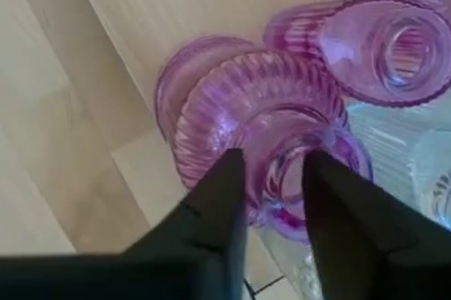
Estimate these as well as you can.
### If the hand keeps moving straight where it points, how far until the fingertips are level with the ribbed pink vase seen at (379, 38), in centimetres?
6.6

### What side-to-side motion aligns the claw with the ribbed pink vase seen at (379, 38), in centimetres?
4.8 right

